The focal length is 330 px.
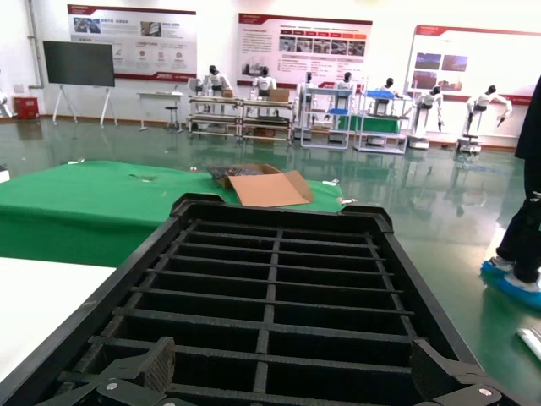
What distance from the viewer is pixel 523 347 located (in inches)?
64.95

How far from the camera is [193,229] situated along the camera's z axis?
51.0cm

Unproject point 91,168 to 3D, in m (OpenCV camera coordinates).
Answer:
(-0.767, -0.155, 1.399)

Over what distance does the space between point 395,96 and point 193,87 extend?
3.785m

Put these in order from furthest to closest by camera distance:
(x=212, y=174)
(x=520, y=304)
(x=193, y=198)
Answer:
(x=520, y=304), (x=212, y=174), (x=193, y=198)

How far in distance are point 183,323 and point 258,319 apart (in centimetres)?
7.6

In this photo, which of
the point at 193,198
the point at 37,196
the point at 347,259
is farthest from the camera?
the point at 37,196

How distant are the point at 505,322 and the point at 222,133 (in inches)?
217.37

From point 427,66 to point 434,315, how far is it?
684.8 centimetres

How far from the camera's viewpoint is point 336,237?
1.718 feet

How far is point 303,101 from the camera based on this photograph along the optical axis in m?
6.049

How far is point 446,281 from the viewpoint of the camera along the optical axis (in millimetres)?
2210

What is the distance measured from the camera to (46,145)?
517.3 centimetres

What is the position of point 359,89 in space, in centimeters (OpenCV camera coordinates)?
(164.2, -217.9, 620.4)

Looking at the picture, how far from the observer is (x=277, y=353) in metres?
0.308

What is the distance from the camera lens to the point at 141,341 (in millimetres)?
288

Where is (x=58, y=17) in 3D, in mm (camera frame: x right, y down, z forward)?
(-4371, -3846, 6704)

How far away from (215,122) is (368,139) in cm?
294.9

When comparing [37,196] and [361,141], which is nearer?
[37,196]

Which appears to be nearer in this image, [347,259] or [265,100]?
[347,259]

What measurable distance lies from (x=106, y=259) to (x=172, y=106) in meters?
6.469

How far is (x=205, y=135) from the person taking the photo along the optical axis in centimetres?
684.1

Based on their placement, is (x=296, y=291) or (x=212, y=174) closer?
(x=296, y=291)
